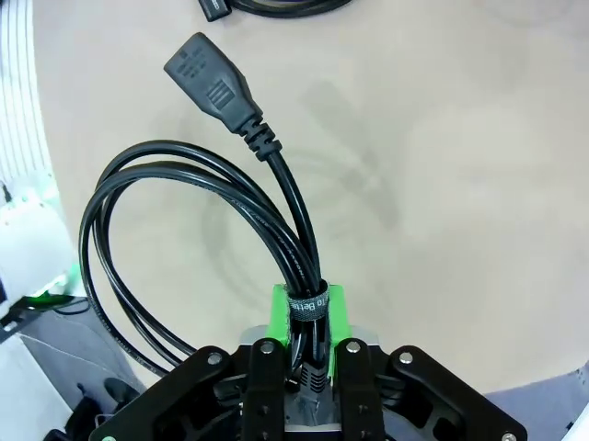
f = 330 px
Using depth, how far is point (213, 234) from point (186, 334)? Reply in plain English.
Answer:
Between point (213, 234) and point (186, 334), the distance is 13.0cm.
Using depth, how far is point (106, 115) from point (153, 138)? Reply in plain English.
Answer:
Between point (106, 115) and point (153, 138), the distance is 5.4cm.
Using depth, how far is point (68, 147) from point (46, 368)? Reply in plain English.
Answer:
Between point (68, 147) and point (46, 368), the distance is 302.3cm.
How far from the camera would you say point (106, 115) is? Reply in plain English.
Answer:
The camera sees point (106, 115) at a depth of 24.4cm.
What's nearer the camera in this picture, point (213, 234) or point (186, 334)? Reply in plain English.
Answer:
Looking at point (213, 234) and point (186, 334), the camera sits closer to point (213, 234).
